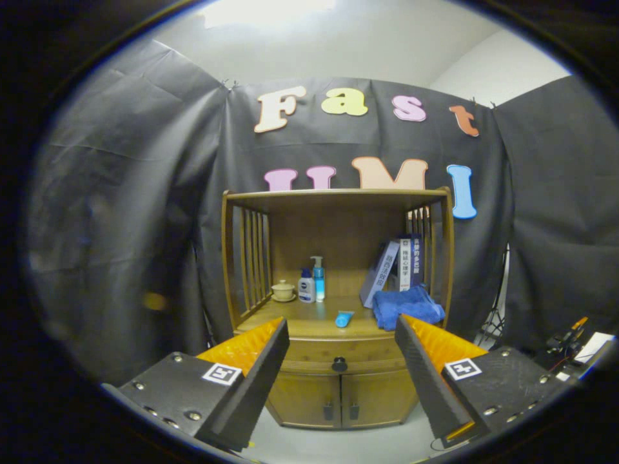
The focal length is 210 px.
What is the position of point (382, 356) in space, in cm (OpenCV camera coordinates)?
(16.5, 35.0, 40.9)

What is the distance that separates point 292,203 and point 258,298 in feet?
1.216

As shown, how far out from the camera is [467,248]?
804 mm

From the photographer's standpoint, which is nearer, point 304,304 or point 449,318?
point 304,304

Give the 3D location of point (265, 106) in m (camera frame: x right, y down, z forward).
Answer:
(-0.279, -0.800, 0.967)

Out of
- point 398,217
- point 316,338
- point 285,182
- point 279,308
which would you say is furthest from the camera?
point 285,182

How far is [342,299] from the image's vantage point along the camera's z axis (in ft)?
2.405

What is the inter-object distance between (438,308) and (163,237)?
3.023 ft

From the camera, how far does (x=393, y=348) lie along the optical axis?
1.335 ft

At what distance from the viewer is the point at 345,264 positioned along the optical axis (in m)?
0.797

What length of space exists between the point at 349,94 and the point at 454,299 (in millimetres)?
1394

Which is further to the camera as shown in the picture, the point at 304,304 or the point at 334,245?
the point at 334,245

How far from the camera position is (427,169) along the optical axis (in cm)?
86.0

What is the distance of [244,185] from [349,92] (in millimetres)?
829

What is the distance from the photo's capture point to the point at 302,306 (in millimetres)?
680

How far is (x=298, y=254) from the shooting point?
82.1cm

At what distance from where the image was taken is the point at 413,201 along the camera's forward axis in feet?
1.783

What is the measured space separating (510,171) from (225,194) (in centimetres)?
151.8

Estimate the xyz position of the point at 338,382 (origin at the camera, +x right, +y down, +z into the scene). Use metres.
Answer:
(0.056, 0.460, 0.422)

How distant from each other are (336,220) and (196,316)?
0.763 m

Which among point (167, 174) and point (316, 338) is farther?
point (167, 174)

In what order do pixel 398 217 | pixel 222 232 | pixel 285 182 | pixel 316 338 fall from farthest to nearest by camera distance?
pixel 285 182
pixel 398 217
pixel 222 232
pixel 316 338

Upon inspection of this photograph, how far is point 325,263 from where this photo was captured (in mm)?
806
